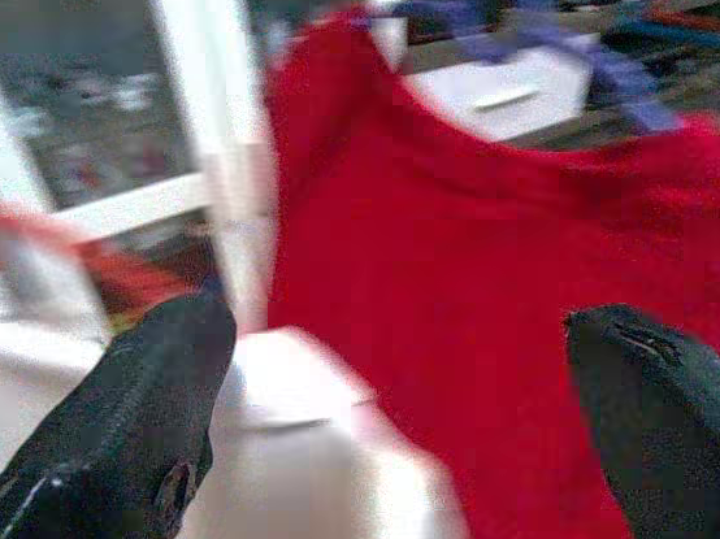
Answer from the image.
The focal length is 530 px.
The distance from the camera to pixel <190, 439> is 7.8 cm.
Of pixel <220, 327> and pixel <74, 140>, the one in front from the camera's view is pixel <220, 327>.
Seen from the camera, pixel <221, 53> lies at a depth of 81.0 cm.
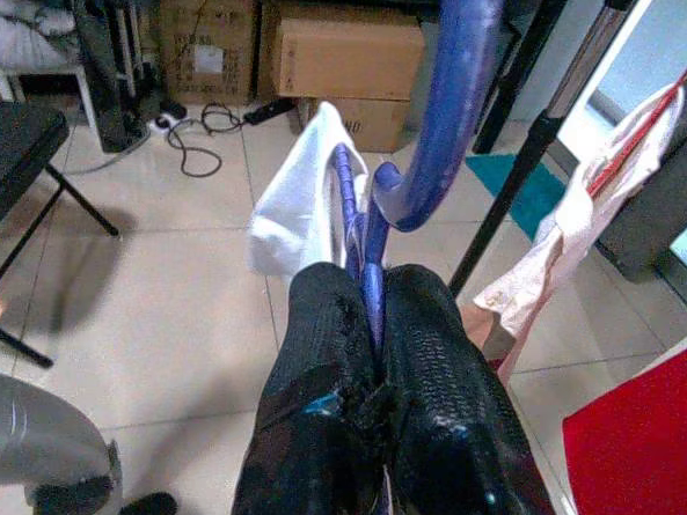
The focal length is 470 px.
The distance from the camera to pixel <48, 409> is 44.2 cm.
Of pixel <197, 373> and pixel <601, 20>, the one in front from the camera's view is pixel <601, 20>.
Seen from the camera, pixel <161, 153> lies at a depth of 141.8 cm.
